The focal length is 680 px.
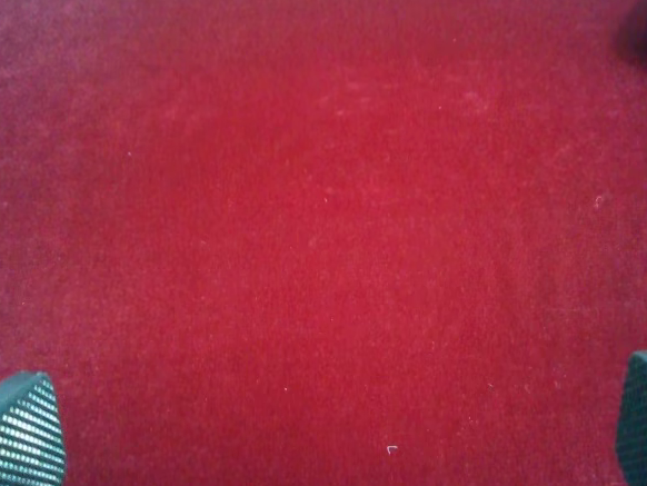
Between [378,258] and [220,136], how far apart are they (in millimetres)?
151

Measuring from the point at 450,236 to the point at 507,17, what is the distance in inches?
8.82

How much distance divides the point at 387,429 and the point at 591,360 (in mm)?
124

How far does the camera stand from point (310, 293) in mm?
414

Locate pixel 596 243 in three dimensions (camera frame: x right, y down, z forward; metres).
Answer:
(0.172, 0.000, 0.432)

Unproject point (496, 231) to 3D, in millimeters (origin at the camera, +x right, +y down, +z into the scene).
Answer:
(111, -7, 438)

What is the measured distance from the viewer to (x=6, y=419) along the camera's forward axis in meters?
0.10

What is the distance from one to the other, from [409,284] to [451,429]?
0.304 feet

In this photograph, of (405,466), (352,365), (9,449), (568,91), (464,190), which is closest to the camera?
(9,449)

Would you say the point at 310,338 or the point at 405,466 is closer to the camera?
the point at 405,466

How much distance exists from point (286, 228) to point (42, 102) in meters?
0.22

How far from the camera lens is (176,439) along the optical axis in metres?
0.36

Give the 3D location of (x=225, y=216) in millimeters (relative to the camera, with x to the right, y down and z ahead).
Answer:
(-65, -18, 447)

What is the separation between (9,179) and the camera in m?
0.47

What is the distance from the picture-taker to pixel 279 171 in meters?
0.47

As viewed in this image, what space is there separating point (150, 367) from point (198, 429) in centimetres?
4.8

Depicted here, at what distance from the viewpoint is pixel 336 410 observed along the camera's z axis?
0.37m

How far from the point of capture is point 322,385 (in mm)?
380

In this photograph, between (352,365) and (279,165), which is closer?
(352,365)

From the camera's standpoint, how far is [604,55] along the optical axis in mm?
530

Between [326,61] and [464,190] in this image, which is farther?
[326,61]

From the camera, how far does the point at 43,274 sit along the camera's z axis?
0.42 m

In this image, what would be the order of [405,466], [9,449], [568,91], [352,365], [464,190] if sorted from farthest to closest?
[568,91], [464,190], [352,365], [405,466], [9,449]
